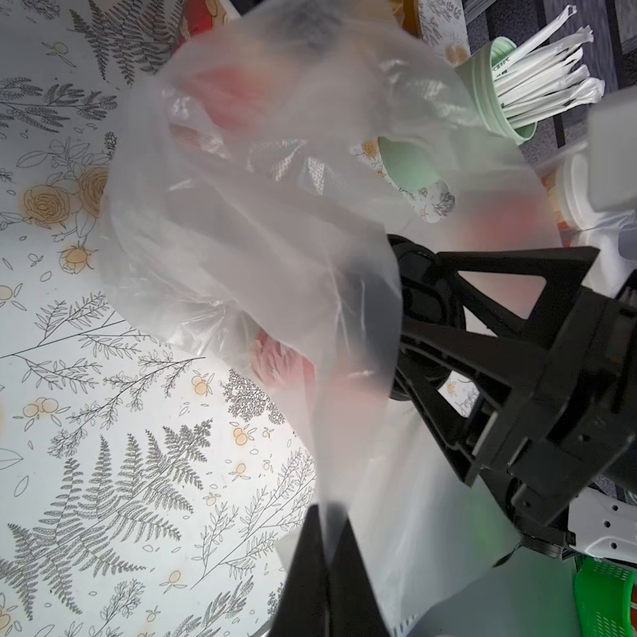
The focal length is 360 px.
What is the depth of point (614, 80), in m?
0.563
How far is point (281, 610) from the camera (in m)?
0.063
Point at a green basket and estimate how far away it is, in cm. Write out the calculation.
Location: (597, 602)
Edges: (575, 596), (630, 600)
Size in pixels = √((630 - 575)² + (600 - 596)²) = 55 px
Real size ≈ 9.9 cm
Distance = focal length · real size / size in pixels = 360 · 9.9 / 55 = 64.8 cm
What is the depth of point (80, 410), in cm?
26.0
